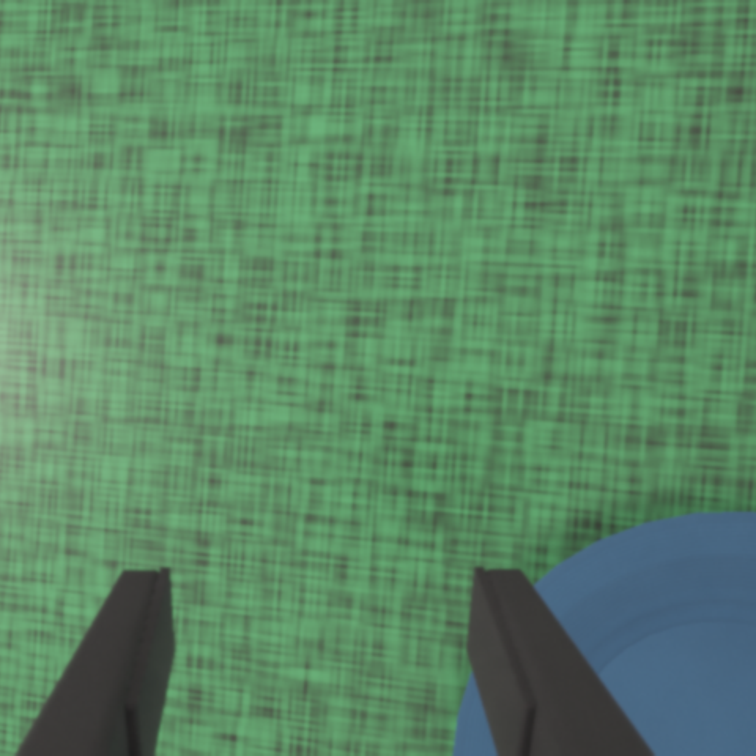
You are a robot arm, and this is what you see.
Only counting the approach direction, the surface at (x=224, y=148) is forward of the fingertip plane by 6.4 in.
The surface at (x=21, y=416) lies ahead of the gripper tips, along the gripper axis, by 5.7 in.
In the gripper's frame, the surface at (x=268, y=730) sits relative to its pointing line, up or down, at 4.7 in down.
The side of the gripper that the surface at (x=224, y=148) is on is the left.
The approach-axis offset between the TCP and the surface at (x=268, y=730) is 3.7 in.
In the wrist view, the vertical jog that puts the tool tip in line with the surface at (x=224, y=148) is 2.3 in up.
